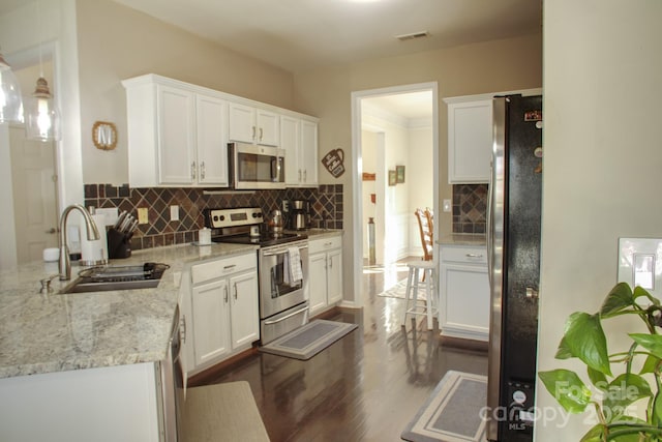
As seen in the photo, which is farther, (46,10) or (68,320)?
(46,10)

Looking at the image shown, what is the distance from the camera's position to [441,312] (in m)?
3.92

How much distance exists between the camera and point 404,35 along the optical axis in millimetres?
3934

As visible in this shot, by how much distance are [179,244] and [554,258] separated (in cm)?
318

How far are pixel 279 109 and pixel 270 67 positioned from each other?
73 centimetres

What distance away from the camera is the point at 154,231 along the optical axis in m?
3.43

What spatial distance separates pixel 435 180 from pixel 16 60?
384 centimetres

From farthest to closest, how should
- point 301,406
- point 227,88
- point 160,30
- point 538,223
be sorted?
point 227,88 > point 160,30 > point 301,406 > point 538,223

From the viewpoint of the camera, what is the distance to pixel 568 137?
1.02m

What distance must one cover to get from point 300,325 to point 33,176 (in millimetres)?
2843

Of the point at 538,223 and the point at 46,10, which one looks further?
the point at 46,10

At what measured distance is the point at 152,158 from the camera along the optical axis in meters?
3.10

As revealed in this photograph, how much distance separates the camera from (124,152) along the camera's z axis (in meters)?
3.17

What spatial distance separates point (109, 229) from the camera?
9.64 feet

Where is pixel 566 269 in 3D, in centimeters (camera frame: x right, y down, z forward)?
(58, 12, 104)

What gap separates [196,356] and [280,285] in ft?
3.43

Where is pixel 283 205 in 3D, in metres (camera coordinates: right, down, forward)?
(-0.56, -0.18, 5.00)

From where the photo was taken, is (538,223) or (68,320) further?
(538,223)

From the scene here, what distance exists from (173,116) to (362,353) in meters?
2.43

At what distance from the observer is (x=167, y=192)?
139 inches

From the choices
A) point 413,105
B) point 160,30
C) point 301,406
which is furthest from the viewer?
point 413,105

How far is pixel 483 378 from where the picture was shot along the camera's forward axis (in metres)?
3.07

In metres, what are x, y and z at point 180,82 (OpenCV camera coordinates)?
(-1.15, -1.06, 3.23)
